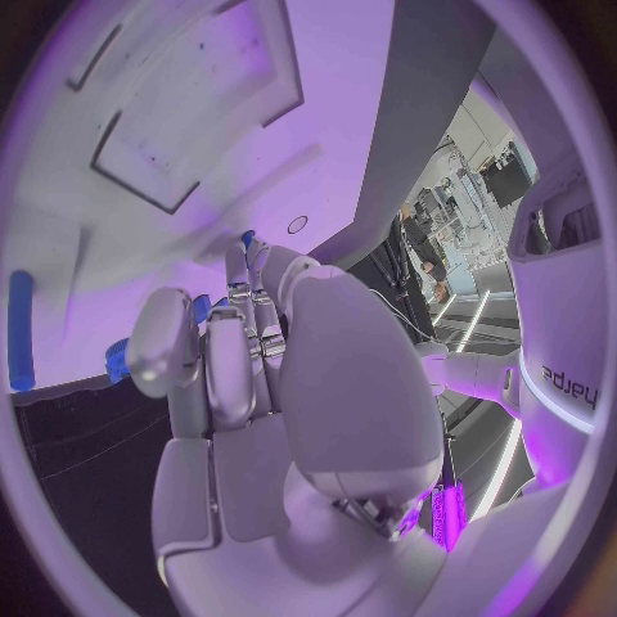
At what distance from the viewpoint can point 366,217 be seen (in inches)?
10.65

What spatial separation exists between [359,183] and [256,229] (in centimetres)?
11.8

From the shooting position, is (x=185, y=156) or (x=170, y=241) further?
(x=170, y=241)

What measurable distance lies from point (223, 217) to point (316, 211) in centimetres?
9.8

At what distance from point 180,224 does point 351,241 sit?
1.040ft

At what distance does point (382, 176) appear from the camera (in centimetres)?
17.4

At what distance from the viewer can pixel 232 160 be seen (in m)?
0.072

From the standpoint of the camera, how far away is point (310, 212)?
0.160m

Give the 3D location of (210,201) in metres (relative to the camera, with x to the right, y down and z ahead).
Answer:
(-0.053, -0.049, 0.085)

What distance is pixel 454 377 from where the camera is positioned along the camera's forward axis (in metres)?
0.330

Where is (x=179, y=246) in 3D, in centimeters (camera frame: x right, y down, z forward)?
(-8.3, -3.3, 9.6)

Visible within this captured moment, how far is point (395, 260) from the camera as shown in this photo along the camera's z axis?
63.8 cm

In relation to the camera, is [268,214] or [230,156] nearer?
[230,156]

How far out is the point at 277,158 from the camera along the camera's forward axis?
8.7 cm

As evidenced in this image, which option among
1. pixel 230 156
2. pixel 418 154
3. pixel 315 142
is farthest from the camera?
pixel 418 154

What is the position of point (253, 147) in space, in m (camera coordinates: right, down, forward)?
(-0.025, -0.066, 0.072)

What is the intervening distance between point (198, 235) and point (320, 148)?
0.309ft

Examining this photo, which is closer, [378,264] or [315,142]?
[315,142]

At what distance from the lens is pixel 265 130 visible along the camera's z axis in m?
0.066

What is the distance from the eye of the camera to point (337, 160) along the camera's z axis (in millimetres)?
115

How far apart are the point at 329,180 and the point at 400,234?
0.563 metres

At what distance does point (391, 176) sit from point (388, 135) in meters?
0.082

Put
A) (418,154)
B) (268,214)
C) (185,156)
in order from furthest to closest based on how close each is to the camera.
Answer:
(418,154) > (268,214) > (185,156)
